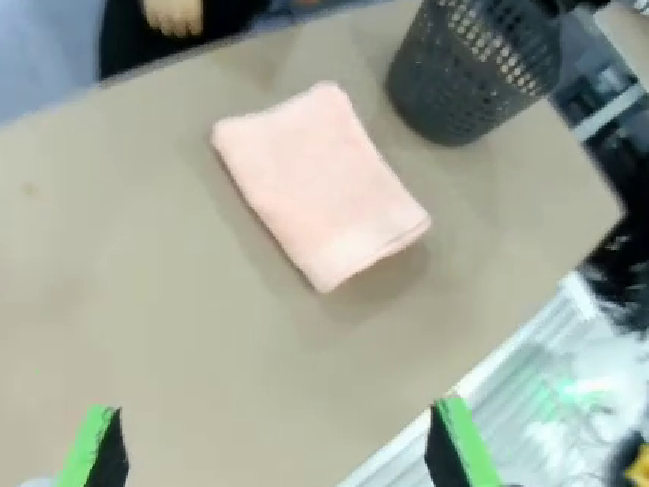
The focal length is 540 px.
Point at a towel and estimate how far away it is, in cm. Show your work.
Location: (319, 182)
Endpoints: (269, 108), (373, 263)
Span in the image = √((373 − 269)² + (263 − 108)²) = 187 px
Physical span ≈ 24.0 cm
Distance = focal length × physical span ÷ span in the image = 540 × 24.0 ÷ 187 = 69.3 cm
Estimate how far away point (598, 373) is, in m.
0.888
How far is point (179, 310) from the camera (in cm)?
61.9
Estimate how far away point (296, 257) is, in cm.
64.8
